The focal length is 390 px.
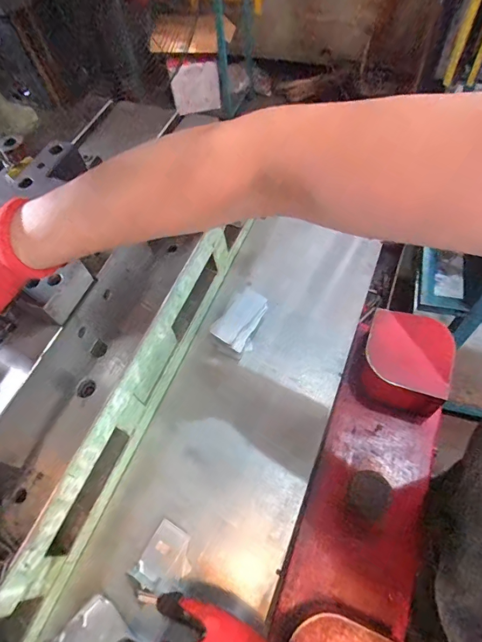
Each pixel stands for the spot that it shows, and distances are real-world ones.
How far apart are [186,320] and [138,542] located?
0.29 m

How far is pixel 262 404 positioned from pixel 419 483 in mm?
253

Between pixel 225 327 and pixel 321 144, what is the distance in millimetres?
341

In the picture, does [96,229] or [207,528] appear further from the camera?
[207,528]

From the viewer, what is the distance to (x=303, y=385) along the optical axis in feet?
1.76

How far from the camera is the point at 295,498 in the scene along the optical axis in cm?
46.9

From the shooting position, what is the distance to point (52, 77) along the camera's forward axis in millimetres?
384

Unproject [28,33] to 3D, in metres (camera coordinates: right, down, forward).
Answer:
(-0.189, -0.257, 0.347)

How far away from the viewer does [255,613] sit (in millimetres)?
416

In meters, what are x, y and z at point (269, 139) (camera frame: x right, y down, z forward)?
(0.017, -0.110, 0.236)

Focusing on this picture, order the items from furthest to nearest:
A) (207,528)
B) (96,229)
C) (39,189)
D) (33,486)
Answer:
(39,189), (207,528), (33,486), (96,229)

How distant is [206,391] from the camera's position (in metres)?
0.54

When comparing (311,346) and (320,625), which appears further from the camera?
(311,346)

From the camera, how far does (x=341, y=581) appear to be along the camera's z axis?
1.662 feet

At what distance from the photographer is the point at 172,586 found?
42.8cm

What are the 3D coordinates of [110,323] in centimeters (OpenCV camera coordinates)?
(-15.0, 0.3, 44.6)

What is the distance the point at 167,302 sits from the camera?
0.49 m

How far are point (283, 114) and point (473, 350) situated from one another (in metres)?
1.43

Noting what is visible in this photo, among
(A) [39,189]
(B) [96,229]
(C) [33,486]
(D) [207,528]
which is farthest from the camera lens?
(A) [39,189]

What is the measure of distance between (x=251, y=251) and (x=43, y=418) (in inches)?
16.02

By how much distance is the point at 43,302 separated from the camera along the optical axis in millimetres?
357

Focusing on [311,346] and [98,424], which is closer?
[98,424]

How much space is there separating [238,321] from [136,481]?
24.4 centimetres
